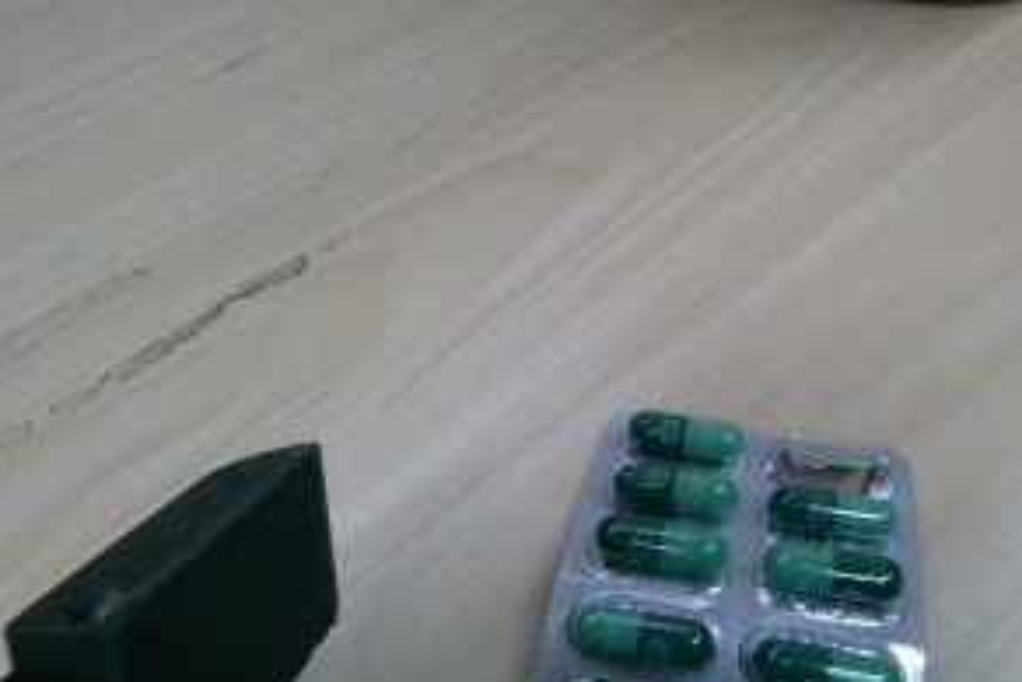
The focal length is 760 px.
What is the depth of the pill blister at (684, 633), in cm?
12.2
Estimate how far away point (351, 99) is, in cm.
20.5
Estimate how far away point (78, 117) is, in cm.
20.7
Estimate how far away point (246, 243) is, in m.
0.180
